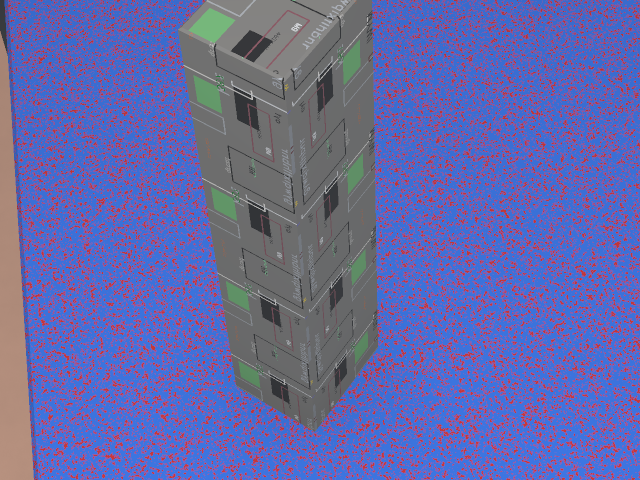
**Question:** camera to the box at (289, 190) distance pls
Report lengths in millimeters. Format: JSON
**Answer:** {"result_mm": 476}

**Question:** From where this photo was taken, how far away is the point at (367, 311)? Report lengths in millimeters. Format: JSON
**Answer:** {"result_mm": 587}

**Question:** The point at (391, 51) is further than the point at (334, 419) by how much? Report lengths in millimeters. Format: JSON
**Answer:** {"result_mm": 106}

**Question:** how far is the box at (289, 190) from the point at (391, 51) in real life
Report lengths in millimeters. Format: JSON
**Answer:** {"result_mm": 245}

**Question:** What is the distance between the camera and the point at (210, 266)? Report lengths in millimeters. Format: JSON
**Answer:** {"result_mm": 645}

